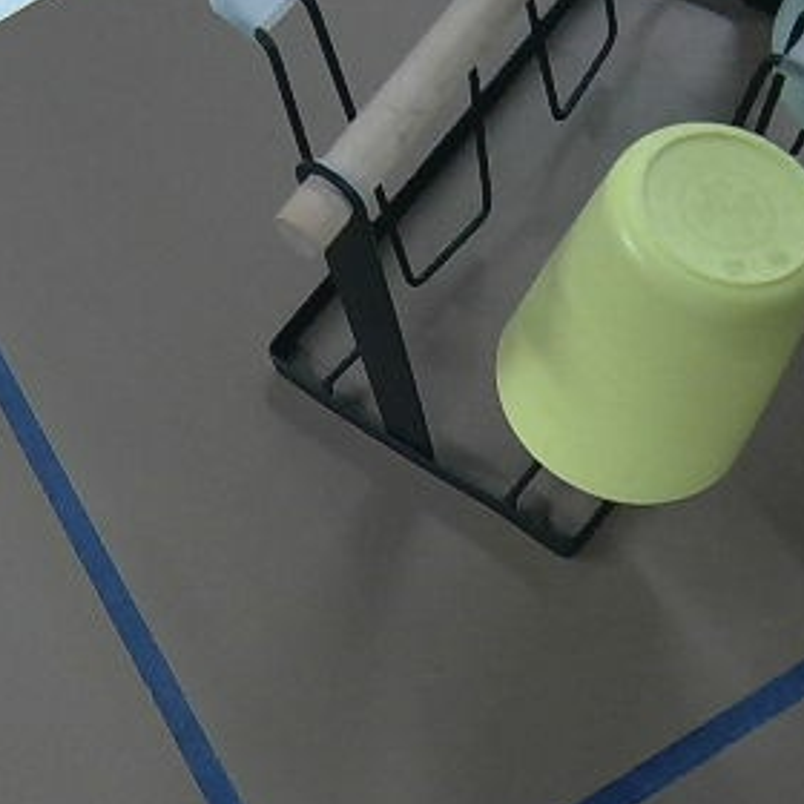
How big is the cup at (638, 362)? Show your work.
Physical size ≈ 10.1 cm
Endpoints: (568, 480), (769, 145)
Apparent size = √((769 - 568)² + (480 - 145)²) = 391 px
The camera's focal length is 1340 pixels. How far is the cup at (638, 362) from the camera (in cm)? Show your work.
Depth = focal length · physical size / apparent size = 1340 · 10.1 / 391 = 34.6 cm
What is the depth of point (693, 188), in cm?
31.5
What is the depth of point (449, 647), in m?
0.449
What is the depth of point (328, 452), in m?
0.478
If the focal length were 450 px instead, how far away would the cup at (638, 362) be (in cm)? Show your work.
Depth = focal length · physical size / apparent size = 450 · 10.1 / 391 = 11.6 cm
